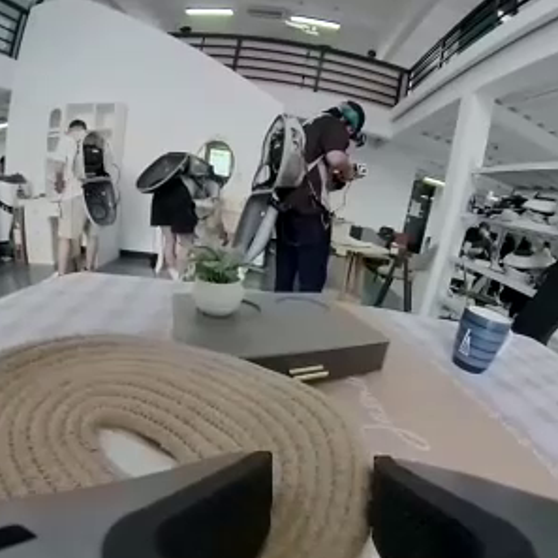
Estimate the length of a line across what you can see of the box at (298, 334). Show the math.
Actual size ≈ 29.2 cm
Endpoints: (174, 295), (385, 363)
Size in pixels = √((385 − 174)² + (363 − 295)²) = 222 px
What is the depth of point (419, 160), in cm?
545.6
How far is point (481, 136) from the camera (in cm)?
221.9
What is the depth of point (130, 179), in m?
2.829
